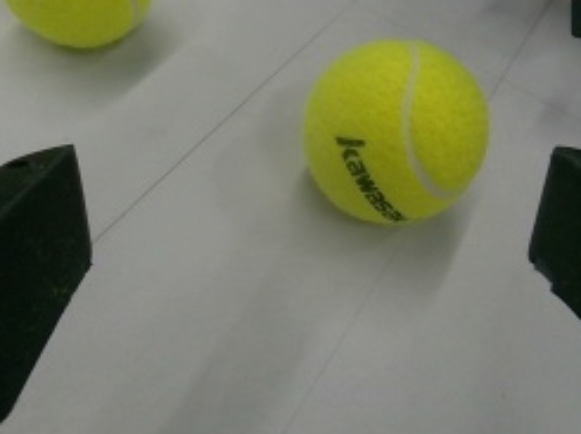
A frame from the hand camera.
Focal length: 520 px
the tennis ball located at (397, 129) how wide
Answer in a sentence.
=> For the tennis ball located at (397, 129), the width is 6.1 centimeters.
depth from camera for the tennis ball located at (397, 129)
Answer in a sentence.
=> The depth at the tennis ball located at (397, 129) is 16.0 centimeters.
